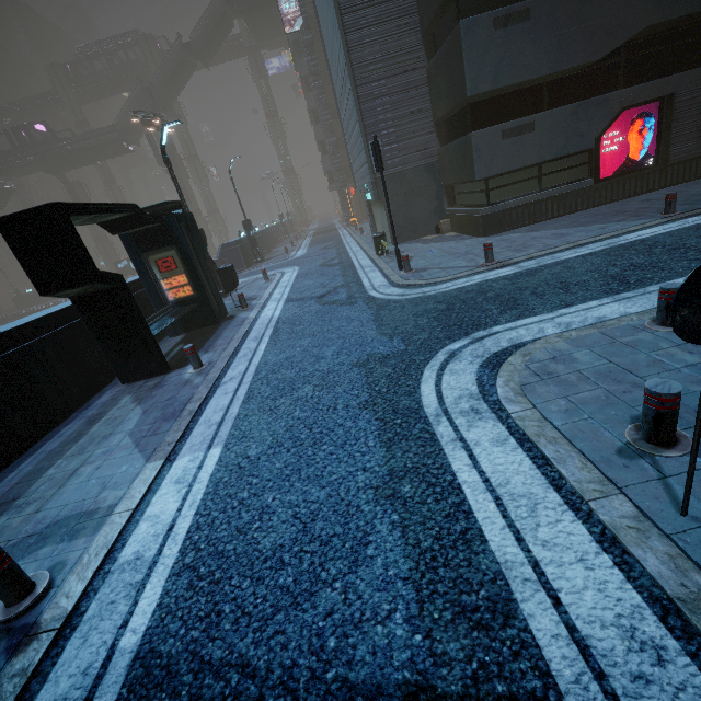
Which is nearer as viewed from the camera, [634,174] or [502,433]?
[502,433]

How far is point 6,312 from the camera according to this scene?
183 feet

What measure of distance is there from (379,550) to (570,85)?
16.7m

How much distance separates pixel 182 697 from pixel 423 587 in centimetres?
172

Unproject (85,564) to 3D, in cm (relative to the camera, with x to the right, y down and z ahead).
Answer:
(-263, 213, 349)

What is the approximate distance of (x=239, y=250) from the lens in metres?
23.6

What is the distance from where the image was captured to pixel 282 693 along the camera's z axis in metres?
2.16

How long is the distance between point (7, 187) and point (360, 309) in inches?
2610

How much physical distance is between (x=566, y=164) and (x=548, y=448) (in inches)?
529

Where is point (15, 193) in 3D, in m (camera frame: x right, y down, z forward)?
(-58.18, -27.33, 60.94)

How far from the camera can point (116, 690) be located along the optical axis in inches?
95.0

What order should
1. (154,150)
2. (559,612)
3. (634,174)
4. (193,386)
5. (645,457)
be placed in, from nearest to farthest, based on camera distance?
(559,612) → (645,457) → (193,386) → (634,174) → (154,150)

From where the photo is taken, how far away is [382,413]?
4582mm

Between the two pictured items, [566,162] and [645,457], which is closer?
[645,457]

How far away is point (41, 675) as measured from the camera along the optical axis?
105 inches

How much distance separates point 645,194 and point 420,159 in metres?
8.61

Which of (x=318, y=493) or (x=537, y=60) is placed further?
(x=537, y=60)

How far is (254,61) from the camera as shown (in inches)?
2231

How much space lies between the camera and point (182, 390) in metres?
7.08

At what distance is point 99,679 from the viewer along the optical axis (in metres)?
2.50

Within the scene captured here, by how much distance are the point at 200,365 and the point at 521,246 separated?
9437mm

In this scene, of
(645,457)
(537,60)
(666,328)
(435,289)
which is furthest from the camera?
(537,60)

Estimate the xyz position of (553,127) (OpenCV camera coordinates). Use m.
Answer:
(6.88, -7.55, 11.87)
